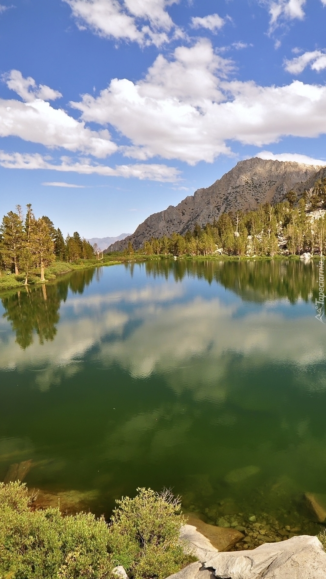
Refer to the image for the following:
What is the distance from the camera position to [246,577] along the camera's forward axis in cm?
688

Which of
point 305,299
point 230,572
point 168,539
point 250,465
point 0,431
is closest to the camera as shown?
point 230,572

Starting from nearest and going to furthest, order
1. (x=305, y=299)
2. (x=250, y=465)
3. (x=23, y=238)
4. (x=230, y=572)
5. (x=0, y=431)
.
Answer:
(x=230, y=572) < (x=250, y=465) < (x=0, y=431) < (x=305, y=299) < (x=23, y=238)

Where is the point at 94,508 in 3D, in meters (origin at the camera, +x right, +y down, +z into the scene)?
(-2.73, 8.72, 12.11)

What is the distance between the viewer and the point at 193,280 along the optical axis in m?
79.1

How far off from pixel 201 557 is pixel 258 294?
50216mm

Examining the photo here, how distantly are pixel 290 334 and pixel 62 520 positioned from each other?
2957 centimetres

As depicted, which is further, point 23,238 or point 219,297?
point 23,238

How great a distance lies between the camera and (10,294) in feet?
218

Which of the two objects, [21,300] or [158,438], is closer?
[158,438]

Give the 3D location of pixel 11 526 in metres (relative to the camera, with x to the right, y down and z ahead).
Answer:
(-4.05, 6.34, 8.12)

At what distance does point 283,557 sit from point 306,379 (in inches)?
694

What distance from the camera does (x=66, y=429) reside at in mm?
18234

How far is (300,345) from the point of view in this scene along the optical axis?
97.2ft

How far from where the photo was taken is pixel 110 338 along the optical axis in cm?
3484

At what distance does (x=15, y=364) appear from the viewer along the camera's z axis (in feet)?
94.3

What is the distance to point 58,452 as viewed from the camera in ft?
52.5

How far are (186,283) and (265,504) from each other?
63148mm

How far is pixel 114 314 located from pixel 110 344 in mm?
13471

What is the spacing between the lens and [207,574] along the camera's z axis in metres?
7.50

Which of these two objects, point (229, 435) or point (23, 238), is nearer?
point (229, 435)

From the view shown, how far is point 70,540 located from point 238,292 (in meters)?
54.0

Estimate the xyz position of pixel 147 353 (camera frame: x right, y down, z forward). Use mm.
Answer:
(-1460, 6232, 29328)
